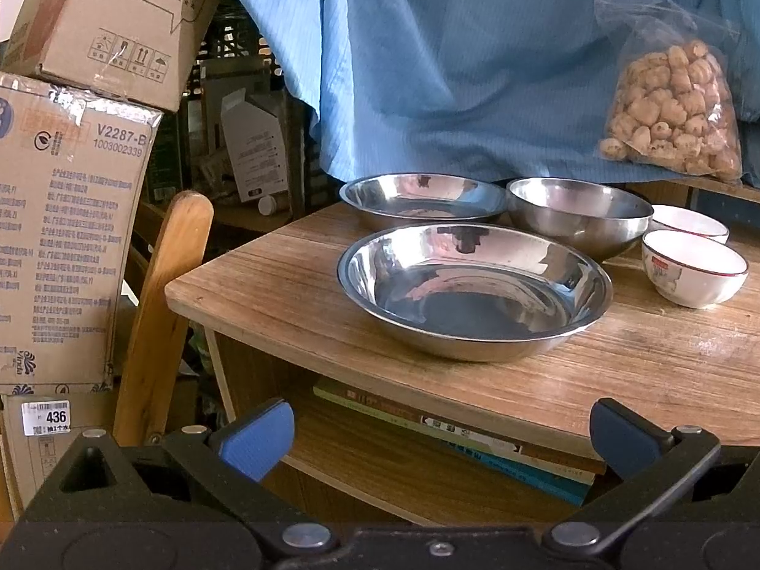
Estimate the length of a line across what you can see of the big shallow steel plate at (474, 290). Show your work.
Real span ≈ 15.1 cm
Edges: (337, 268), (601, 315)
Apparent span = sqrt((601 - 337)^2 + (315 - 268)^2) = 268 px
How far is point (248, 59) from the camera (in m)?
0.664
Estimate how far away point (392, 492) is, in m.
0.310
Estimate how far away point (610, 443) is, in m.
0.126
